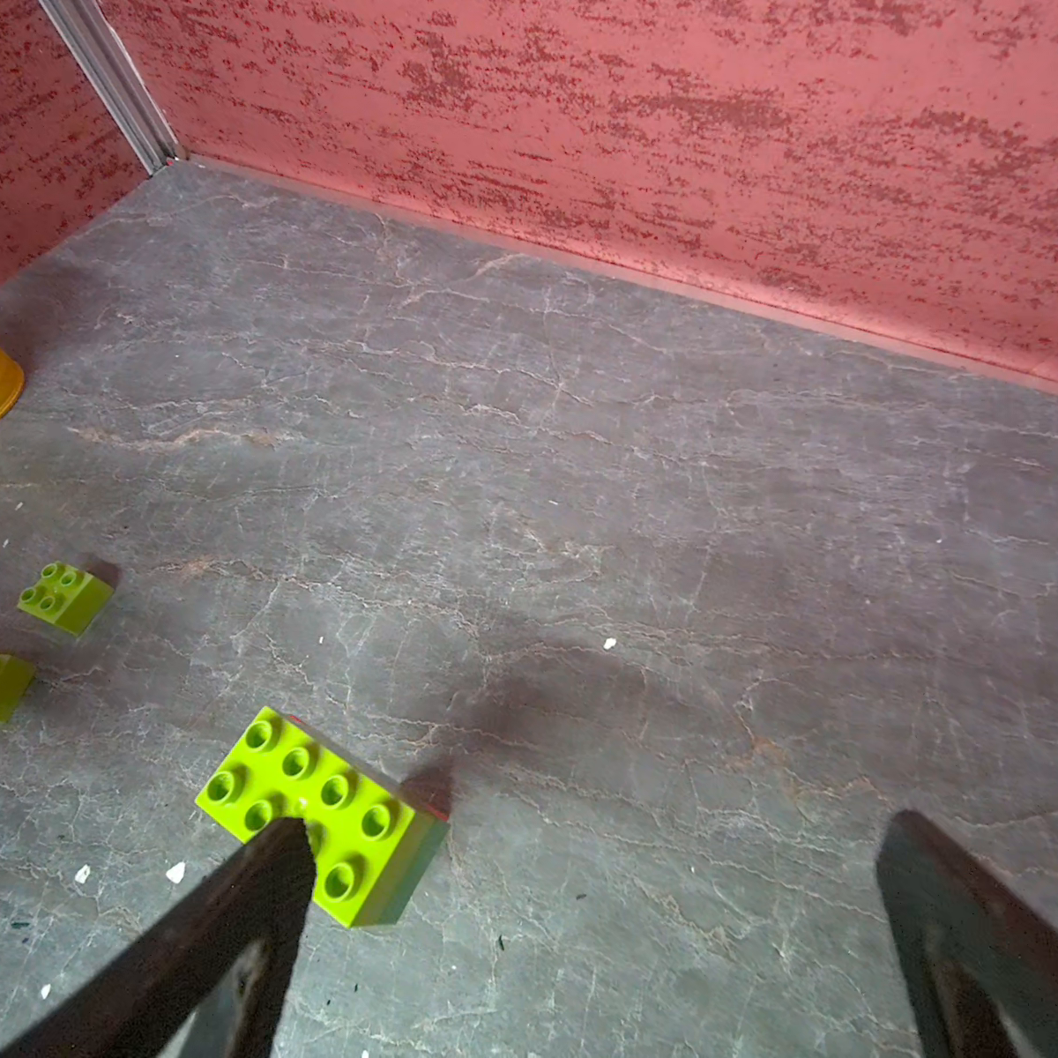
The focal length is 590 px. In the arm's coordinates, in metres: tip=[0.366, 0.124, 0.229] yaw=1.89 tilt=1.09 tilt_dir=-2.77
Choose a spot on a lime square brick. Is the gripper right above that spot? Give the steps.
Lime square brick: pixel (65, 594)
Spot straight below the gripper: (629, 934)
Offset right in the picture ≈ -0.334 m
Offset up in the picture ≈ 0.155 m
Picture right, in the arm's axes = (cos(yaw), sin(yaw)) = (cos(1.89), sin(1.89)) = (-0.314, 0.949)
Picture up, in the arm's axes = (-sin(yaw), cos(yaw)) = (-0.949, -0.314)
Move = offset right · picture right + offset up · picture up = -0.334 · (-0.314, 0.949) + 0.155 · (-0.949, -0.314) = (-0.042, -0.366) m
Goal = tip + move = (0.366, 0.124) + (-0.042, -0.366) = (0.324, -0.242) m
Length of the move = √((-0.042)² + (-0.366)²) = 0.368 m
Lined up (within 0.02 m)? 0.368 ≥ 0.02, so no
